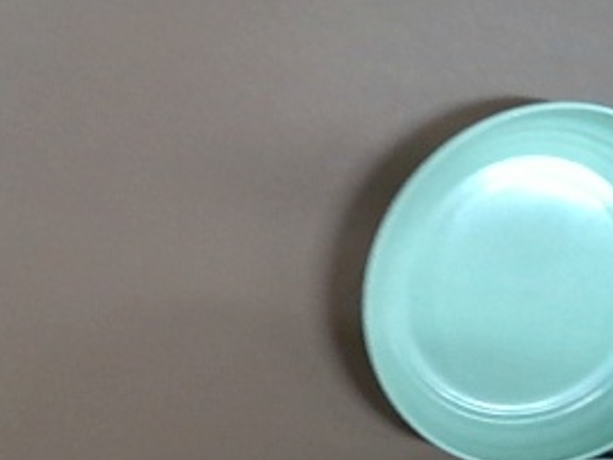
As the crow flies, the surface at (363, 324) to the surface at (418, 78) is five inches.
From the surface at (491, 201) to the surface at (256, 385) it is six inches.
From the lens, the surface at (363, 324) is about nineteen inches away.
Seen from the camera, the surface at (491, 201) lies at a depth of nineteen inches.
